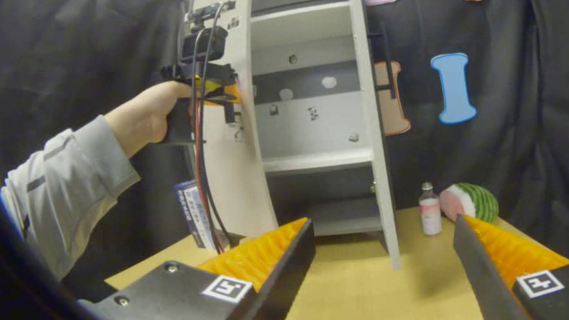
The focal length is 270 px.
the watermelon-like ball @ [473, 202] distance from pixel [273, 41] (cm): 92.7
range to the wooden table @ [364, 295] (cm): 57.0
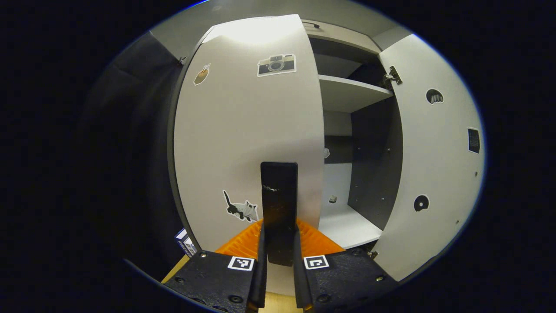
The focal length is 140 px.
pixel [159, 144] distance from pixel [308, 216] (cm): 71.8
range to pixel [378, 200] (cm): 29.8
